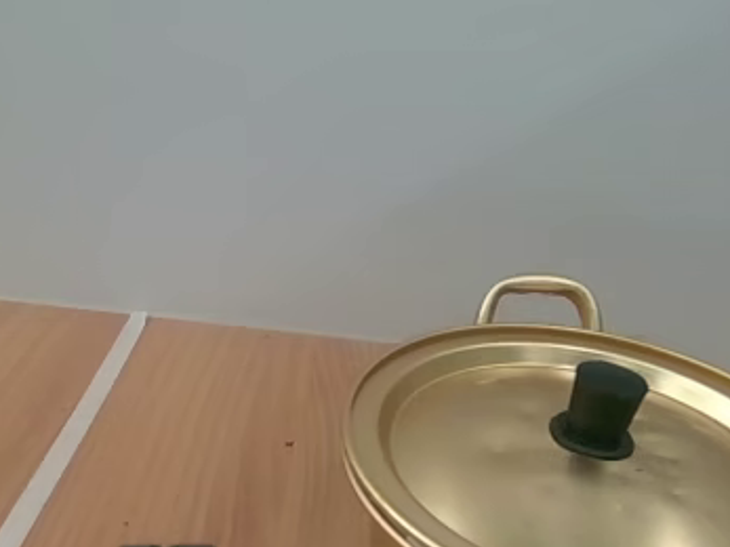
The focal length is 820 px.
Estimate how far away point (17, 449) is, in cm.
38.6
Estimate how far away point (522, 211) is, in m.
0.444
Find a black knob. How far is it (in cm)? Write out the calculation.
Position in the image: (598, 409)
Endpoints: (585, 455), (615, 365)
Apparent size = sqrt((615 - 585)^2 + (455 - 365)^2) = 95 px
Real size ≈ 3.1 cm
Depth = focal length * real size / apparent size = 820 * 3.1 / 95 = 26.8 cm
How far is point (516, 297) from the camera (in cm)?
47.0
